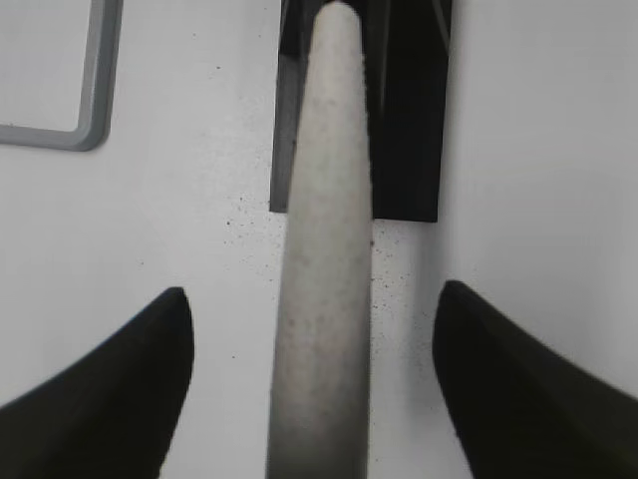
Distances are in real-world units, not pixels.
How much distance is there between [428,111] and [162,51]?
132 mm

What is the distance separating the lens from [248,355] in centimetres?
23.8

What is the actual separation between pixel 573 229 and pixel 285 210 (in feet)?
0.43

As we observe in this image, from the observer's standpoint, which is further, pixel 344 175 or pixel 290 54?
pixel 290 54

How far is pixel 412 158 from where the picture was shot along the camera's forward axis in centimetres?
22.4

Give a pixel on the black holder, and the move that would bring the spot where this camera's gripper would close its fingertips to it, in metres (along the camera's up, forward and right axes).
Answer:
(404, 111), offset (0.075, 0.102, 0.039)

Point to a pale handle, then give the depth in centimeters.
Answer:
(324, 259), 8.4 centimeters

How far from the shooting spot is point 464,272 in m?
0.23

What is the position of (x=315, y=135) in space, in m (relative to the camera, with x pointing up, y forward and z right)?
(0.016, 0.088, -0.001)

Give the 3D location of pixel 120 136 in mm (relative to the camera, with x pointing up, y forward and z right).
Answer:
(42, 244, -100)

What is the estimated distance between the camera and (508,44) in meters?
0.22

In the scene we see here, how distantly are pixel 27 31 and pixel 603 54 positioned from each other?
0.27 meters

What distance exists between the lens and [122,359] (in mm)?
85

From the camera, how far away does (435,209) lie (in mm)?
225

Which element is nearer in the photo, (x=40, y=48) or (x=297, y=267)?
(x=297, y=267)

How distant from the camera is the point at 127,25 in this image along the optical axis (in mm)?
243

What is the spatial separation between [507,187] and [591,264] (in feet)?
0.17

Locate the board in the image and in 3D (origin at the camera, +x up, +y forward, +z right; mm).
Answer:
[91,124], at (47, 238, -111)

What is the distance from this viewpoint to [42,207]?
248 millimetres

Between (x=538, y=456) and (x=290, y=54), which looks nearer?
(x=538, y=456)
